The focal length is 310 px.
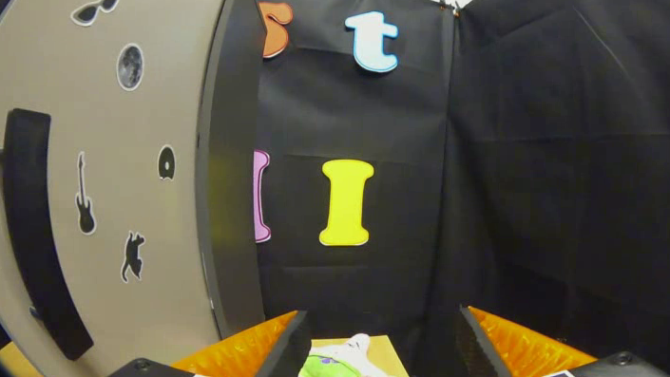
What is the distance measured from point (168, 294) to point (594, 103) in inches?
29.03

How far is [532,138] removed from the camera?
574 millimetres

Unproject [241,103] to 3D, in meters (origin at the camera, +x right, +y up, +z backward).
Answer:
(-0.171, 0.170, -0.510)

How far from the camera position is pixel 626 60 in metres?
0.301

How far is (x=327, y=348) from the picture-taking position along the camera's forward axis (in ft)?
1.784

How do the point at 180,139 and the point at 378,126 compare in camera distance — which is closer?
the point at 180,139

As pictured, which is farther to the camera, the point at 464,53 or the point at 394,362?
the point at 464,53

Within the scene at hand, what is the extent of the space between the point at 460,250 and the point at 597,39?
0.747m

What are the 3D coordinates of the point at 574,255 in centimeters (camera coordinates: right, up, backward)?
(45.9, -15.9, -44.6)

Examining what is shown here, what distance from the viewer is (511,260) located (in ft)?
2.060

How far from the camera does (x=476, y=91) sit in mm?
778

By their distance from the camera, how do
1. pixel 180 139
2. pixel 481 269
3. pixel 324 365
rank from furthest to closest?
pixel 481 269 > pixel 324 365 > pixel 180 139

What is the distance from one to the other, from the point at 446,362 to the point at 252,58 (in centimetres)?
115.2

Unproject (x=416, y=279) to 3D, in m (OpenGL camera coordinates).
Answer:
(0.276, -0.364, -0.988)

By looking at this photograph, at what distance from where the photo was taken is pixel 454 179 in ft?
2.952

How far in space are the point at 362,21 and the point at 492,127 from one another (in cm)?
57.1

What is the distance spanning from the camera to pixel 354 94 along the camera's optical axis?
87.9 cm

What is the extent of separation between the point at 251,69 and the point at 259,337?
55.9 cm

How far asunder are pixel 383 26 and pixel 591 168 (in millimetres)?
796

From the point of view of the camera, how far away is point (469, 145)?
0.820 m

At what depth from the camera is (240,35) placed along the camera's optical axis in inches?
16.88

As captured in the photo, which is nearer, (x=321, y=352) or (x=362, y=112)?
(x=321, y=352)

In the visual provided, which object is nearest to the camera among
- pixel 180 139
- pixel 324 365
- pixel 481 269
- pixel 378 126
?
pixel 180 139
